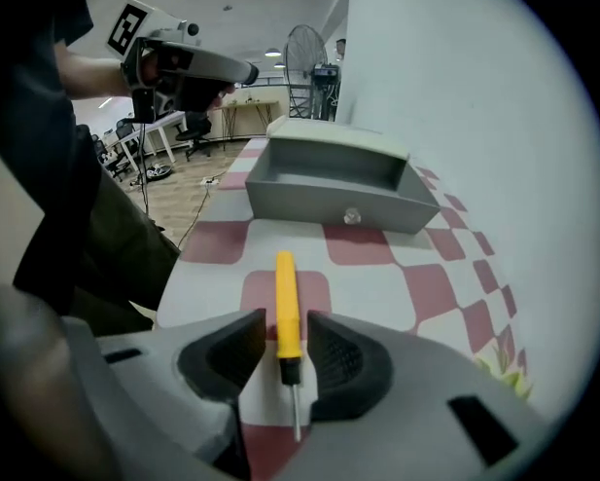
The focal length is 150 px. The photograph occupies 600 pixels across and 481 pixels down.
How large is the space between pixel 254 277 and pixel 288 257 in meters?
0.039

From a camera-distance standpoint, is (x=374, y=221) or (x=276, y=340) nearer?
(x=276, y=340)

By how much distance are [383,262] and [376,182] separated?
0.166 m

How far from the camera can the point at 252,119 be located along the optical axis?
195.9 centimetres

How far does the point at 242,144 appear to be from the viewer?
2.085 meters

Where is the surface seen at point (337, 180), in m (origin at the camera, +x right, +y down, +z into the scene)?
(0.066, -0.103, 0.238)

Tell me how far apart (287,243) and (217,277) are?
0.083m

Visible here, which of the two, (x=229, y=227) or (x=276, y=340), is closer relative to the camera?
(x=276, y=340)

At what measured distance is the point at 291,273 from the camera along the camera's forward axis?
0.443 feet

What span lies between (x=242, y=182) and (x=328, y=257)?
7.60 inches

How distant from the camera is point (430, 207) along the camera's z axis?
5.63 inches

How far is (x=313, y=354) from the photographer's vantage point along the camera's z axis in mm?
98

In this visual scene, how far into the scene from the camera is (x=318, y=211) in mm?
169

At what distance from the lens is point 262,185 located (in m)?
0.142

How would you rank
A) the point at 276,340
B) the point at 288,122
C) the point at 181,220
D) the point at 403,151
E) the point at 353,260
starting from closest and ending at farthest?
1. the point at 276,340
2. the point at 353,260
3. the point at 403,151
4. the point at 288,122
5. the point at 181,220

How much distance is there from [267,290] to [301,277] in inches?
1.40

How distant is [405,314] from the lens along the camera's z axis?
12.4 centimetres

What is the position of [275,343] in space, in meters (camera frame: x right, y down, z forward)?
(-0.020, 0.086, 0.107)

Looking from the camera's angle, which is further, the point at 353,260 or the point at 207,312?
the point at 353,260

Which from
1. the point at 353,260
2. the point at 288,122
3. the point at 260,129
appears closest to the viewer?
the point at 353,260

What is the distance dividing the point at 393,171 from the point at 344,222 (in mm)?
168

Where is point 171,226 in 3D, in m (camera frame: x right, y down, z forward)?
(-1.104, -0.120, 1.014)

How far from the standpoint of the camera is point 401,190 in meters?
0.220
